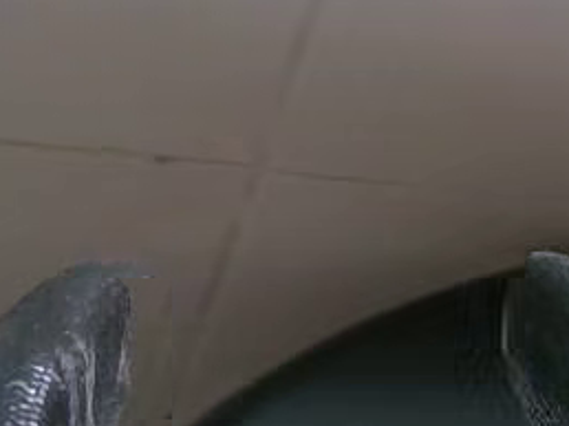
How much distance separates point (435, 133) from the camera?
0.29 meters

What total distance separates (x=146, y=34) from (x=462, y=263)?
15.7 cm

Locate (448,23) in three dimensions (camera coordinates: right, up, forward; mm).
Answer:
(46, 53, 252)

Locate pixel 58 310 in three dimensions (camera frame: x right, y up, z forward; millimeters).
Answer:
(-21, -9, 83)

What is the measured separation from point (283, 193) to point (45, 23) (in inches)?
3.95

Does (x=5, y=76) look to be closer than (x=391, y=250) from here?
Yes

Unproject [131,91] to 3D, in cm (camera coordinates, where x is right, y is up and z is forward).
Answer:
(-4.4, 3.5, 25.7)

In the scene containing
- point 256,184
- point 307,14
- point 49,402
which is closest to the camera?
point 49,402

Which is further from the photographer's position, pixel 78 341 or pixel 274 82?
pixel 274 82

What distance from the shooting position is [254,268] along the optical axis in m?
0.33

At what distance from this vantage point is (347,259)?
330 millimetres

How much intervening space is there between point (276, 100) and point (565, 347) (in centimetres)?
18.8

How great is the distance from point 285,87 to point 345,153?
1.43 inches

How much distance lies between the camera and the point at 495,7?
9.83 inches

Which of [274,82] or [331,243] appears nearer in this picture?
[274,82]

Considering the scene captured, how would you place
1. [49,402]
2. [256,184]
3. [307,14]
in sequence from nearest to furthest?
[49,402] < [307,14] < [256,184]

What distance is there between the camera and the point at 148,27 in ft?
0.79

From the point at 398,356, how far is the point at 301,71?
3.67 inches

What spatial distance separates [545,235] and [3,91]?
19.7 centimetres

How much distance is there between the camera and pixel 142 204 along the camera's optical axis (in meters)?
0.30

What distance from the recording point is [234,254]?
1.059 feet

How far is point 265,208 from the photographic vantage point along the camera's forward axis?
0.30 metres

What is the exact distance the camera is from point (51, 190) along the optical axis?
286 millimetres
